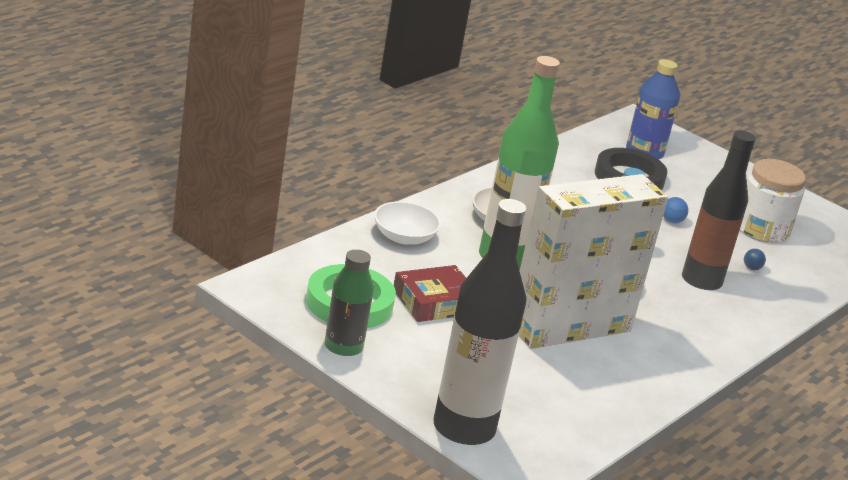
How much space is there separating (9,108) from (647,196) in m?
2.349

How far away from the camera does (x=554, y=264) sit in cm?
195.6

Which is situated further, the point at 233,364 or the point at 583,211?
the point at 233,364

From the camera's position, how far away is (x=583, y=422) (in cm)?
190.4

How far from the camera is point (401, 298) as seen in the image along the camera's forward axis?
2065 mm

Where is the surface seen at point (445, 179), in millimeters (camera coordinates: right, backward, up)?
(54, -3957, 152)

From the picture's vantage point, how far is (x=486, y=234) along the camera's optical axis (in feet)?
7.140

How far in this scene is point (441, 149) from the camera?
4093mm

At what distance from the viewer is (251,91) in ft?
10.542

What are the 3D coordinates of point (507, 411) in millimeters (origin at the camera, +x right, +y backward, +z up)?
(101, -1898, -207)

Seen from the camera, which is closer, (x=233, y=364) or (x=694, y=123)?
(x=233, y=364)

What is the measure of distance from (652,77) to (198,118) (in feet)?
3.936

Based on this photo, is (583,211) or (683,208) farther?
(683,208)

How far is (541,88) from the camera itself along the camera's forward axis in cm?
206.3

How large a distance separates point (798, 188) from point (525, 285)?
1.784ft

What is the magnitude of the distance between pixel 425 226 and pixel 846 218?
708mm

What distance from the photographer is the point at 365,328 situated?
193.7cm
